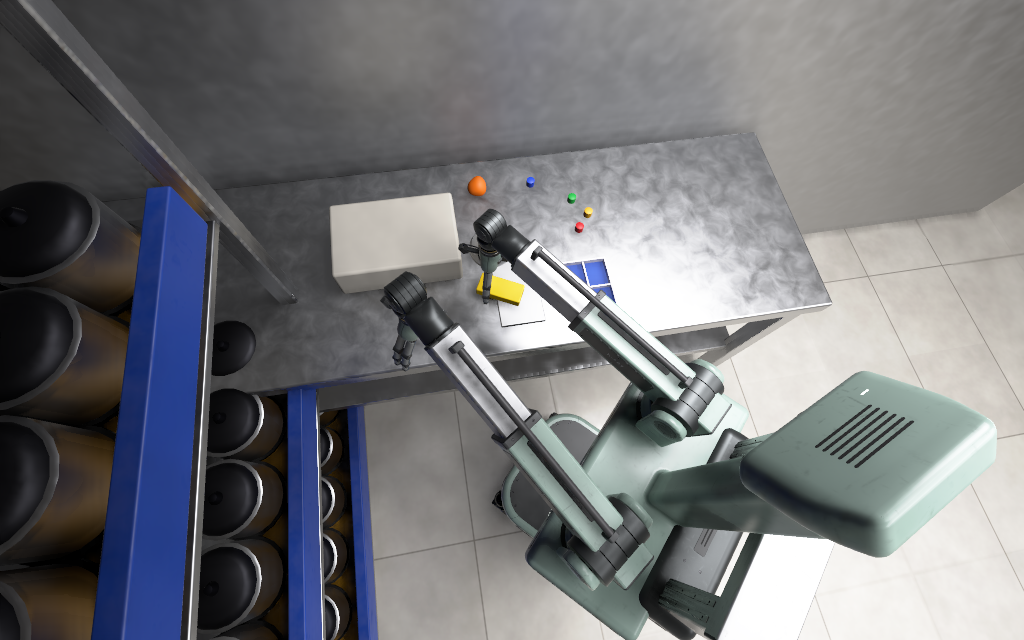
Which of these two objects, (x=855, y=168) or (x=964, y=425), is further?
(x=855, y=168)

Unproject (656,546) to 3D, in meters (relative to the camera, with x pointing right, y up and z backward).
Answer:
(0.318, -0.498, -1.044)

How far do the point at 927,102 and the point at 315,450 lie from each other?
241.2 centimetres

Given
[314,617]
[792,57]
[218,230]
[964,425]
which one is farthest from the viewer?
[792,57]

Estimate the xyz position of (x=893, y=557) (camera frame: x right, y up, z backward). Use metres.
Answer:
(1.627, -1.013, -2.024)

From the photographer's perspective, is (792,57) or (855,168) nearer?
(792,57)

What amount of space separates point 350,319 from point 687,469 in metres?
0.950

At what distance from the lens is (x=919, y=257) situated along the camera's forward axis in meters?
2.595

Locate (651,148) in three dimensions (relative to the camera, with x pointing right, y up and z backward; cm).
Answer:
(47.9, 58.9, -163.0)

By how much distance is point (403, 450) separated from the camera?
2.086m

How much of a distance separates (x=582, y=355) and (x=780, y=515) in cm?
124.7

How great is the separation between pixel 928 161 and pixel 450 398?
2.402m

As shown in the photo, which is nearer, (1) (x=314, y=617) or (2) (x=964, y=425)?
(2) (x=964, y=425)

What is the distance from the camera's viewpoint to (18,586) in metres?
0.581

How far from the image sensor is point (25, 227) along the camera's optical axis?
71.6 cm

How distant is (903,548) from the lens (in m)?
2.039

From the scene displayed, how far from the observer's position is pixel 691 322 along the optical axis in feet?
4.578

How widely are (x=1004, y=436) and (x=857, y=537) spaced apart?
274.0 cm

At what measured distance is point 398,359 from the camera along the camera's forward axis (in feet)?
3.406

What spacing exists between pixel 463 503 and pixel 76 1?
74.78 inches

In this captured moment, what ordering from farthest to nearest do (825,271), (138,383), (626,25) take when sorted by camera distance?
(825,271)
(626,25)
(138,383)

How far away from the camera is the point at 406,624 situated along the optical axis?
1.846m

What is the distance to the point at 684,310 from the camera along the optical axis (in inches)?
55.46
